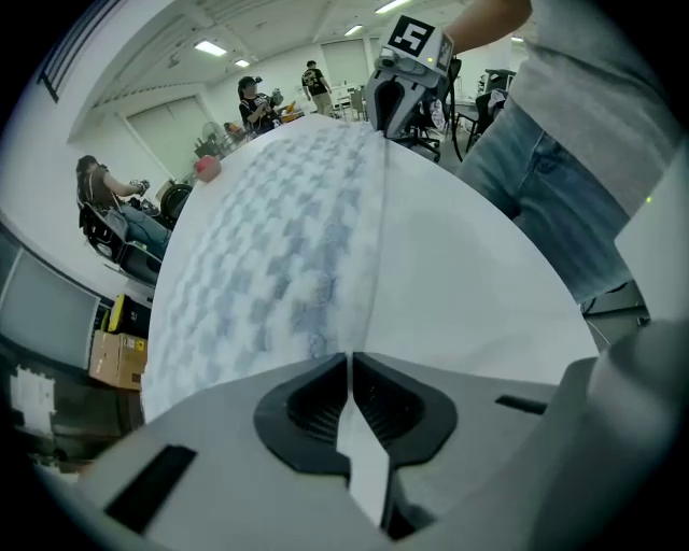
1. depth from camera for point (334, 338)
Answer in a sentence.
The distance between the lens and point (334, 338) is 13.1 cm.
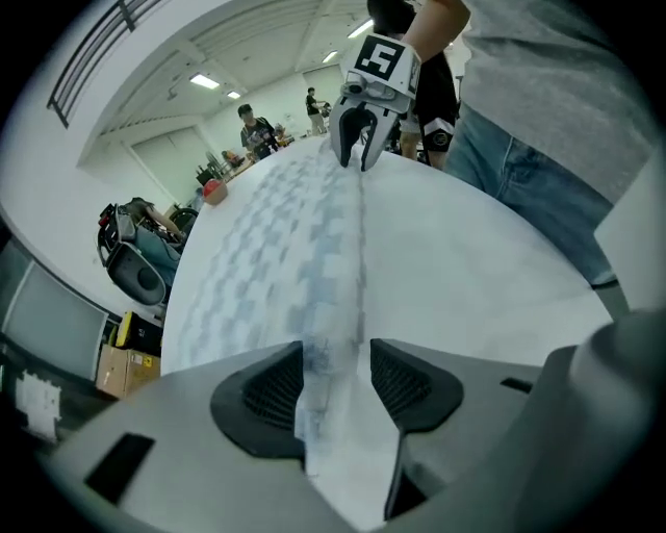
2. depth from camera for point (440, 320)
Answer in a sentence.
The distance between the lens and point (440, 320) is 10.7 cm.
